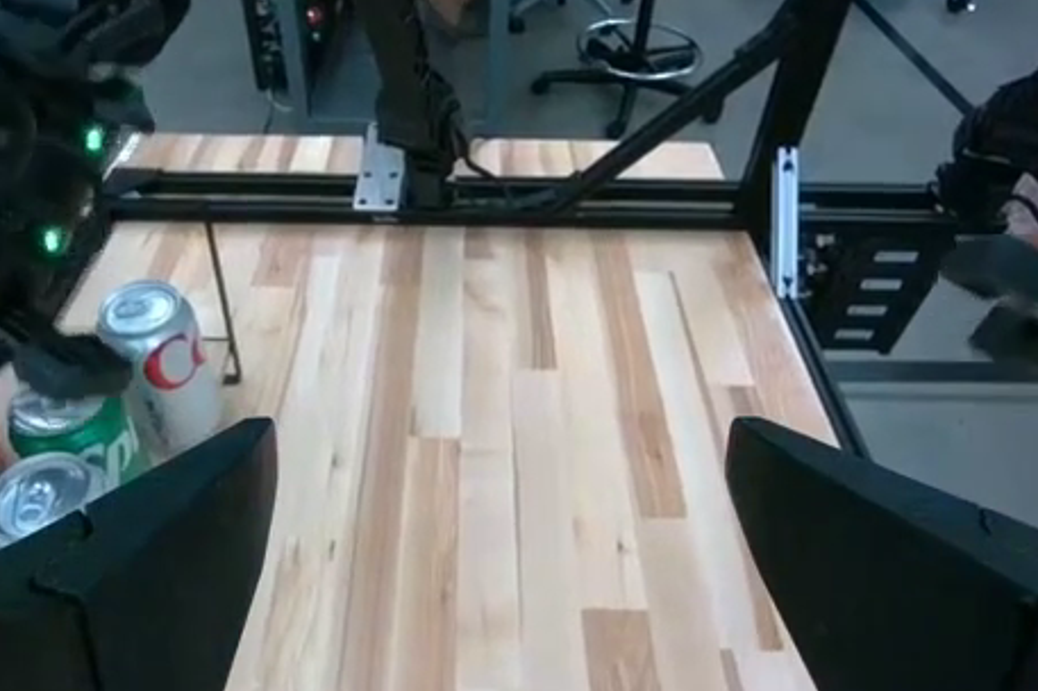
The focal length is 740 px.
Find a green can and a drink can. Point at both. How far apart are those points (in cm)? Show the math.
Green can: pixel (82, 428), depth ~ 42.3 cm
Drink can: pixel (53, 483), depth ~ 39.1 cm
Gap in the image plane ~ 2.5 cm
Depth gap = 42.3 - 39.1 = 3.2 cm
Total distance = sqrt(gap in the image plane**2 + depth gap**2) = sqrt(2.5**2 + 3.2**2) = 4.1 cm
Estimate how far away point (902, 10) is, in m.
3.112
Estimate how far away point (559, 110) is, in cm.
241.1
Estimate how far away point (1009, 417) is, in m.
1.668
